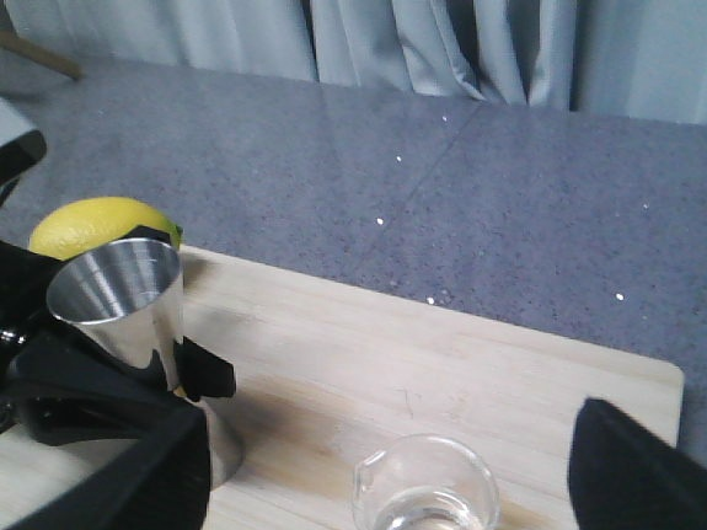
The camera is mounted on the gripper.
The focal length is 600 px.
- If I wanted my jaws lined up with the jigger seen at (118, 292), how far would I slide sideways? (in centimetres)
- Just about 10.7 cm left.
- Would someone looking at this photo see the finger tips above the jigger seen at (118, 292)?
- No.
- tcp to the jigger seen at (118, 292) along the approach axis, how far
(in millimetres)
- I'd say 121 mm.
